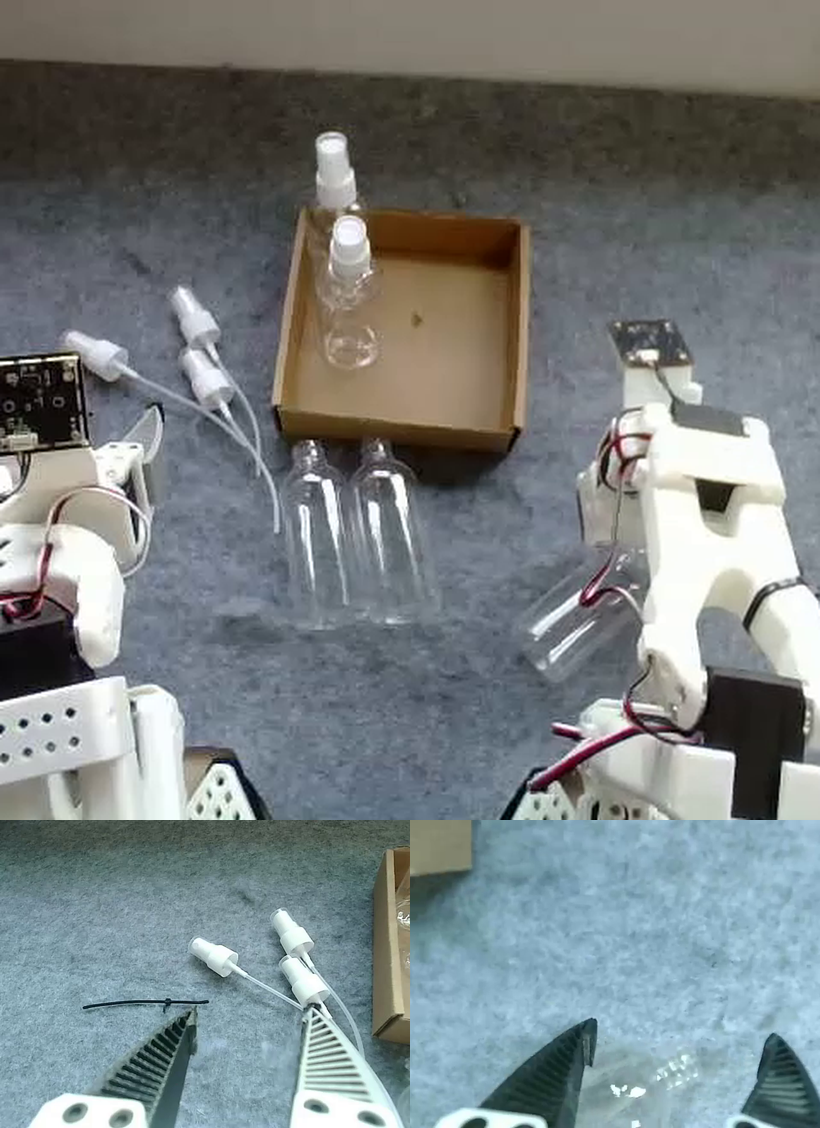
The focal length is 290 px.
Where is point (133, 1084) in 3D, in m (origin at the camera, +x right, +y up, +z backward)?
(-0.021, -0.033, -0.088)

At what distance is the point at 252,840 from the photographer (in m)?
0.332

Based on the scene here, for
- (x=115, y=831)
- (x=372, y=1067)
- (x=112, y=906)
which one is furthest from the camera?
(x=115, y=831)

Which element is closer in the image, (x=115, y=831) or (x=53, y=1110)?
(x=53, y=1110)

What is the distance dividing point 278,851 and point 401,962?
0.169 metres

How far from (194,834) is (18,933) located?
230mm

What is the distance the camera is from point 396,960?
0.185 meters

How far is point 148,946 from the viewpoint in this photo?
10.89 inches

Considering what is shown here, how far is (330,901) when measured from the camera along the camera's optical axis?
270mm

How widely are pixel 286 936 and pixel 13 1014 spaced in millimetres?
248

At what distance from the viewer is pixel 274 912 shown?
9.74 inches

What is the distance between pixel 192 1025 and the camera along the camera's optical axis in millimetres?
120

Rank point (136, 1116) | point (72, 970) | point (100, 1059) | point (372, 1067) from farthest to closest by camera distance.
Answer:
point (72, 970), point (100, 1059), point (372, 1067), point (136, 1116)

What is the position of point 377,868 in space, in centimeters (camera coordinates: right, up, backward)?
(16.8, 10.2, -28.1)

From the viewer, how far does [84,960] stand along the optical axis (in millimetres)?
280

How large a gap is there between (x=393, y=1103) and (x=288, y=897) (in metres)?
0.188

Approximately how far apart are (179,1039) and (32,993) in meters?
0.216

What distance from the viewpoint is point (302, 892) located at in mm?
280

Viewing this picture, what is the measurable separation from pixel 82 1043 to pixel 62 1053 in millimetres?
18

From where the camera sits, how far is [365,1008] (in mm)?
213

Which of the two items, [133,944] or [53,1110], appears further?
[133,944]

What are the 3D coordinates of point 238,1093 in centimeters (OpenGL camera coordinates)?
(2.3, -8.1, -19.8)

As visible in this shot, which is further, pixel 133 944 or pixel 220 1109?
pixel 133 944
